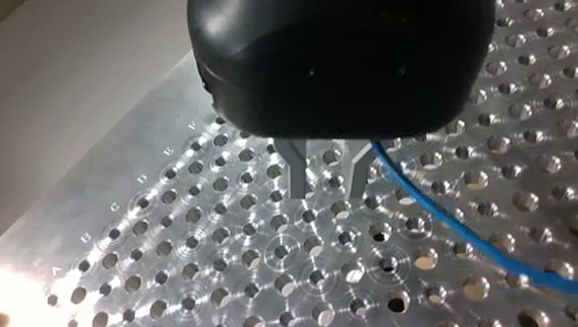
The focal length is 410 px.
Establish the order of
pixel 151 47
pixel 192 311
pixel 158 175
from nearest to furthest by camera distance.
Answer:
pixel 192 311 → pixel 158 175 → pixel 151 47

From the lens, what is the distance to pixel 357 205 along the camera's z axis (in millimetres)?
181

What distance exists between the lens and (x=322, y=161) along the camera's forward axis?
198 millimetres

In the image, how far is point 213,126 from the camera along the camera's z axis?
0.754ft

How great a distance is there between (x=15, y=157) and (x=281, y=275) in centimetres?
20.3

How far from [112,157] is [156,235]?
0.216 feet

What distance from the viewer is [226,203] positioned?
0.200 metres

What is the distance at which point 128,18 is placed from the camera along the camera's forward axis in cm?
31.6

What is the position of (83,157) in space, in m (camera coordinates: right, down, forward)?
(-0.124, -0.011, 0.245)

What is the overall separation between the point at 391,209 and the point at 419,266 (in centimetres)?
2.7

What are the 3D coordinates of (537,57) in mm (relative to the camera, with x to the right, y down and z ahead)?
(115, -56, 195)

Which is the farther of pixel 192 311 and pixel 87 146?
pixel 87 146

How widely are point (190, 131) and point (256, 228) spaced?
78mm

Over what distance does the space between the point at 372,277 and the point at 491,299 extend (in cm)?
4.2

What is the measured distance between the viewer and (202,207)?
0.664 feet

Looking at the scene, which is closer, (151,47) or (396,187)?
(396,187)

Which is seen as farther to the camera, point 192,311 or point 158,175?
point 158,175

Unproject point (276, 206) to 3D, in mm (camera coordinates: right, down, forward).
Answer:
(-8, 14, 192)

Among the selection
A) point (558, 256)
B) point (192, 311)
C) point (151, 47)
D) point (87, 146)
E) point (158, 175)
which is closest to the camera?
point (558, 256)

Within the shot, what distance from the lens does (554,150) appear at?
0.556ft

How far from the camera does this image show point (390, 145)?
0.631 feet

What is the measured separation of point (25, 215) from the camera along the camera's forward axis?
9.17 inches

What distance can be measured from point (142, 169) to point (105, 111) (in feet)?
0.215
